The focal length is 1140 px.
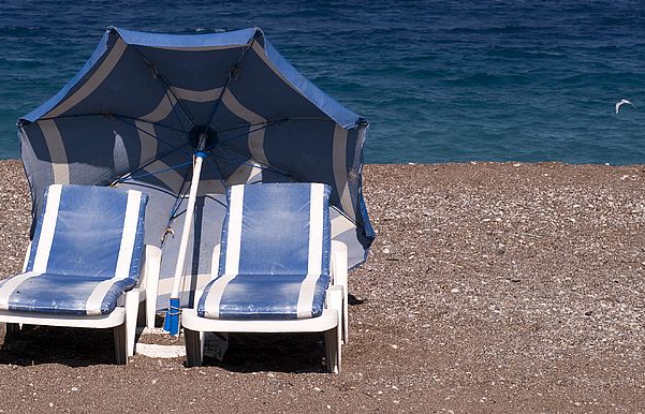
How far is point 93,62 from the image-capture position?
7.28 m

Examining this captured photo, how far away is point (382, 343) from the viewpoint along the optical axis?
7530mm

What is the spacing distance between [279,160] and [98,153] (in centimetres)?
126

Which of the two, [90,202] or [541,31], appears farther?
[541,31]

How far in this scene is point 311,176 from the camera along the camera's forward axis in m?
7.89

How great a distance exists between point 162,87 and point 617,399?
11.6 ft

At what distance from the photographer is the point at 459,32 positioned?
3683 cm

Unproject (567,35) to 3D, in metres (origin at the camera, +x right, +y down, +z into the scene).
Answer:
(7.49, -5.24, 35.52)

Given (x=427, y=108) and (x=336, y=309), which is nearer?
(x=336, y=309)

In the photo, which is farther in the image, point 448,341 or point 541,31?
point 541,31

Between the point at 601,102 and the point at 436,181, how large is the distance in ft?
37.1

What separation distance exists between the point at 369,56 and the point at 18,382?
79.0ft

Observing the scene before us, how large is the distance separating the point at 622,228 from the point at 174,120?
15.3 feet

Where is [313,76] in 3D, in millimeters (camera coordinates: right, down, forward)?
(-199, -2967, 26095)

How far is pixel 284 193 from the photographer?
25.3 feet

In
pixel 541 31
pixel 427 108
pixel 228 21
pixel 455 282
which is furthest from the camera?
pixel 228 21

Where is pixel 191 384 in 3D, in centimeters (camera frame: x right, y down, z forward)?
(-76, 103, 658)

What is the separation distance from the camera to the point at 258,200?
7717 mm

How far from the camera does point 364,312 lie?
8.20 m

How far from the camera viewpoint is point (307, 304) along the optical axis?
6585 mm

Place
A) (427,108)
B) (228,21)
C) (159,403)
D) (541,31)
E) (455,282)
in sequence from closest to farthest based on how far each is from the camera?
(159,403) < (455,282) < (427,108) < (541,31) < (228,21)

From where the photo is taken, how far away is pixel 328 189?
7.69m

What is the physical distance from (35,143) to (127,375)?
73.2 inches
